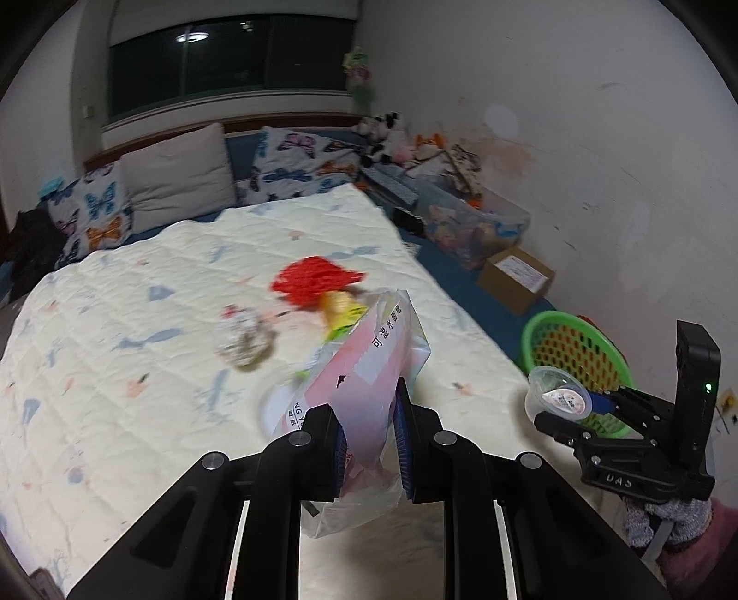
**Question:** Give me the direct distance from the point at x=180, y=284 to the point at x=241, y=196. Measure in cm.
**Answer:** 123.7

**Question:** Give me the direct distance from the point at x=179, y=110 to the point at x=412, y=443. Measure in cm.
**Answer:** 241.1

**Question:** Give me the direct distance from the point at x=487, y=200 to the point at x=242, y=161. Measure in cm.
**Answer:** 126.8

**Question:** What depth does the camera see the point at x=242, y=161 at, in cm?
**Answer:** 127.6

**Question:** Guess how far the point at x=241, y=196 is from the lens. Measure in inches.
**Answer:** 52.7

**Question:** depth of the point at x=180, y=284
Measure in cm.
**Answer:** 33.9

